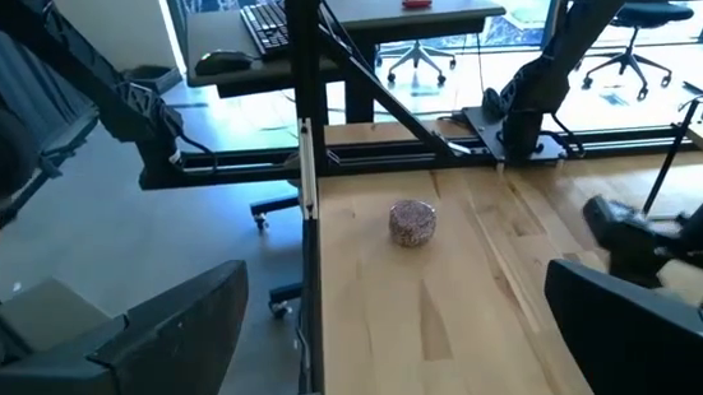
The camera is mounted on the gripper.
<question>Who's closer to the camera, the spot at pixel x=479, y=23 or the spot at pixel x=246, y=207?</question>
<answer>The spot at pixel x=479, y=23 and the spot at pixel x=246, y=207 differ in depth, and the closer of them is the spot at pixel x=479, y=23.</answer>
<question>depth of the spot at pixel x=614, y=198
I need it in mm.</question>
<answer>The spot at pixel x=614, y=198 has a depth from the camera of 626 millimetres.</answer>
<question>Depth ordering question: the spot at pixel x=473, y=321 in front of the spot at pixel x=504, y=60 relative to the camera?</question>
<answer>Yes</answer>
